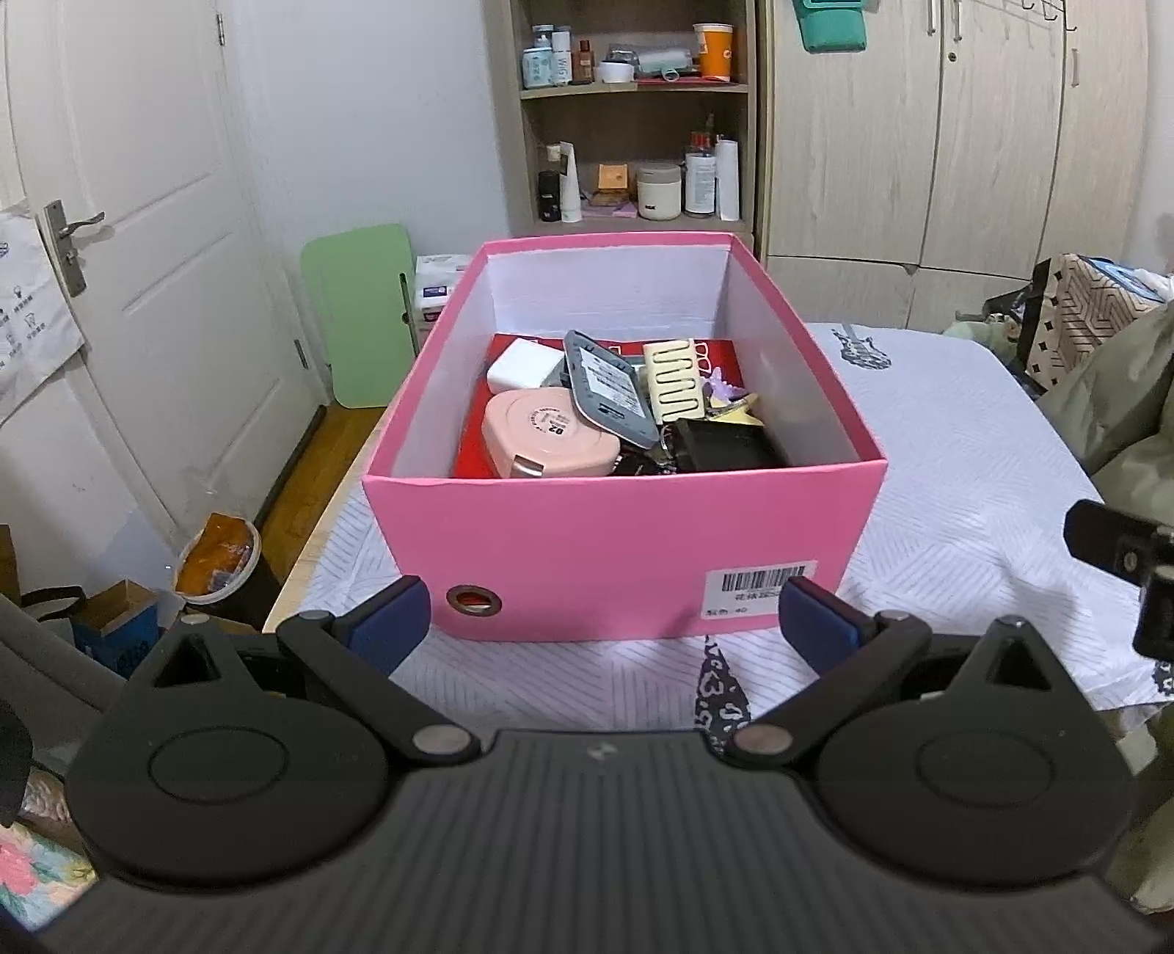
**Question:** Is the arm more likely to bump nearby things while moving the cream hair clip than while moving the pink box located at (624,543)?
**Answer:** No.

**Question:** Suppose the picture is shown in a mirror. Does the white cloth located at (954,456) then appear on the left?
**Answer:** Yes.

